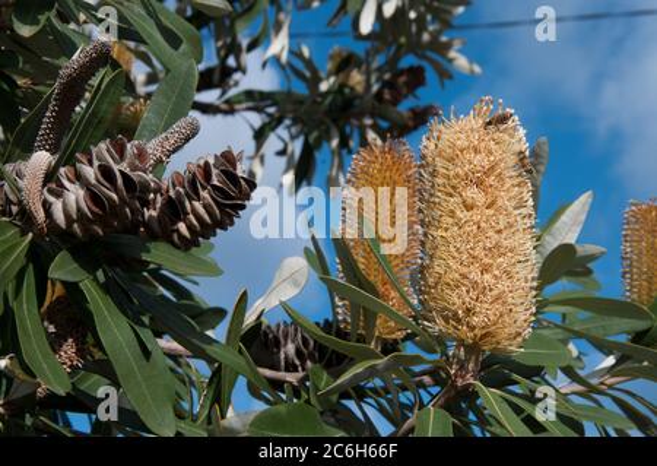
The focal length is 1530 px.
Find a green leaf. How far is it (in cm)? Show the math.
Location: (193, 335)
Edge pixels: (117, 275), (275, 395)
Size in pixels = sqrt((275 - 117)^2 + (395 - 275)^2) = 198 px
Actual size ≈ 10.8 cm
Distance from the camera = focal length * actual size / size in pixels = 1530 * 10.8 / 198 = 83.5 cm
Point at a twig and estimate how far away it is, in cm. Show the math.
Location: (599, 384)
Edge pixels: (559, 390), (631, 379)
Size in pixels = sqrt((631 - 559)^2 + (390 - 379)^2) = 73 px
Actual size ≈ 4.5 cm
Distance from the camera = focal length * actual size / size in pixels = 1530 * 4.5 / 73 = 94.3 cm
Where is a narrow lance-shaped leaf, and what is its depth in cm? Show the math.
Location: (130, 363)
Edge pixels: (88, 279), (170, 434)
Size in pixels = sqrt((170 - 88)^2 + (434 - 279)^2) = 175 px
Actual size ≈ 9.2 cm
Distance from the camera = focal length * actual size / size in pixels = 1530 * 9.2 / 175 = 80.4 cm
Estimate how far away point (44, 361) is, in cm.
80.3
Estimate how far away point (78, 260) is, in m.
0.816
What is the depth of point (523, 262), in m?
0.867
